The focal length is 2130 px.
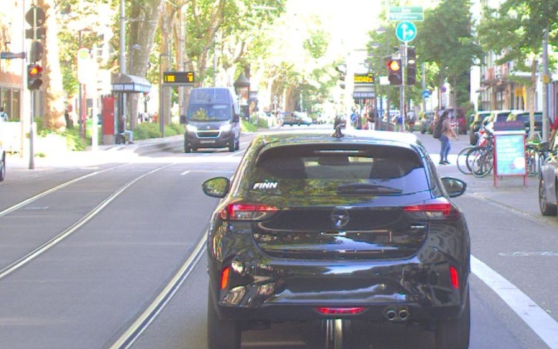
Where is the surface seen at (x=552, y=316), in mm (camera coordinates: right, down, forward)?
(2150, 1110, 16653)

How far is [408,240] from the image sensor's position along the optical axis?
12.9m

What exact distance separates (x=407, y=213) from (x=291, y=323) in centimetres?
97

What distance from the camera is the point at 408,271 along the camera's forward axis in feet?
42.0

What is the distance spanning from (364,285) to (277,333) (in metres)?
0.78

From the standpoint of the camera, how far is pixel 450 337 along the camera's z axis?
13.3 m

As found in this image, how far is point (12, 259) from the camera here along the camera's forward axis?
75.3 feet

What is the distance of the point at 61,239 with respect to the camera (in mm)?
26738

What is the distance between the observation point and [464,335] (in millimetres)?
13152

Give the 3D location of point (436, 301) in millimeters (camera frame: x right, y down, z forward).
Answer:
(954, 763, 12838)

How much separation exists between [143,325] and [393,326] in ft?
11.1

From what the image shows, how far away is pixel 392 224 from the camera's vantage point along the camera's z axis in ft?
42.1

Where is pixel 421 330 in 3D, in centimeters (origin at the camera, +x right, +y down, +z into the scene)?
(90, 98, 1343)

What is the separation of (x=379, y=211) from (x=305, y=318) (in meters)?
0.78

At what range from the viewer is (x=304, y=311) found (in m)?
12.9

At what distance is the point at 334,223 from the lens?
12.9 meters
